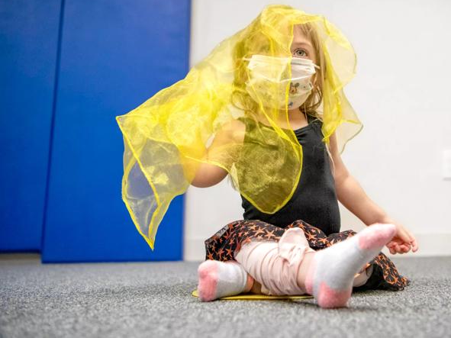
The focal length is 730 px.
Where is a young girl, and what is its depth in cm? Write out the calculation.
Pixel: (268, 163)
Edges: (214, 51), (335, 305)
Span in the image = √((335 − 214)² + (305 − 51)²) = 281 px
True span ≈ 57.1 cm
Depth = focal length × true span ÷ span in the image = 730 × 57.1 ÷ 281 = 148.3 cm
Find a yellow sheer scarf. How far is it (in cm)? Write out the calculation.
Pixel: (219, 111)
Edges: (123, 195), (349, 44)
Span in the image = √((349 − 123)² + (195 − 44)²) = 272 px
True span ≈ 55.2 cm
Depth = focal length × true span ÷ span in the image = 730 × 55.2 ÷ 272 = 148.1 cm
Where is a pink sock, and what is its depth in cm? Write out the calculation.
Pixel: (344, 265)
Edges: (314, 295), (391, 223)
Span in the image = √((391 − 314)² + (295 − 223)²) = 105 px
True span ≈ 17.7 cm
Depth = focal length × true span ÷ span in the image = 730 × 17.7 ÷ 105 = 123.1 cm
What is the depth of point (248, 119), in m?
1.53
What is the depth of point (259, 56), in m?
1.49
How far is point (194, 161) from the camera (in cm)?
145.1
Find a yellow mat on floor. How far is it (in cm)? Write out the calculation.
Pixel: (258, 297)
Edges: (192, 294), (311, 297)
Span in the image = √((311 − 192)² + (297 − 294)²) = 119 px
True span ≈ 23.8 cm
Depth = focal length × true span ÷ span in the image = 730 × 23.8 ÷ 119 = 146.0 cm
